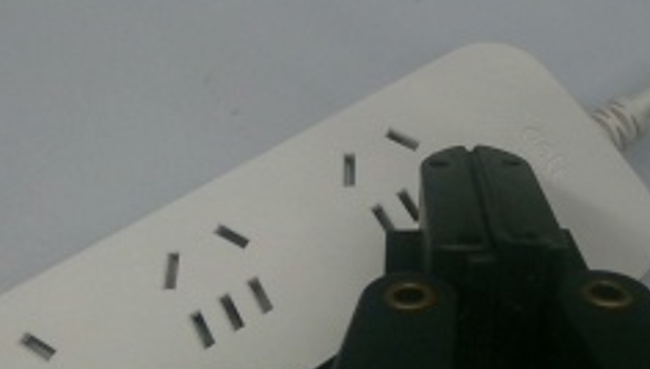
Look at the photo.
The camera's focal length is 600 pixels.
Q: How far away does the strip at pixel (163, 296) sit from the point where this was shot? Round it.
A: Approx. 13 cm
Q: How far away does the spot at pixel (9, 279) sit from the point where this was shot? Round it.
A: Approx. 17 cm
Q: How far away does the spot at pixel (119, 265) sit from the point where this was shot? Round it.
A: Approx. 13 cm
